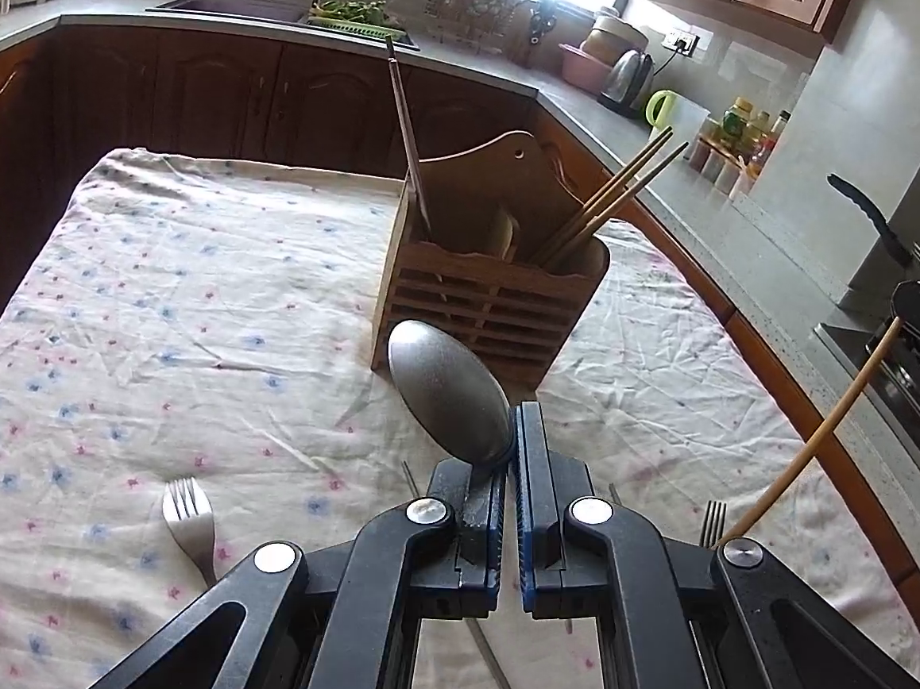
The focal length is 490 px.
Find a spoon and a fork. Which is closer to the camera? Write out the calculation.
Spoon: at (446, 386), depth ≈ 9.6 cm
Fork: at (185, 507), depth ≈ 21.0 cm
Comparison: 9.6 < 21.0
Closer to the camera: spoon
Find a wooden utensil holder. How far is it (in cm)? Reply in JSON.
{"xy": [512, 313], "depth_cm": 35.5}
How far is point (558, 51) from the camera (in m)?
1.694
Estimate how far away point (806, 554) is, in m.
0.339
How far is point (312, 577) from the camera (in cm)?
6.7
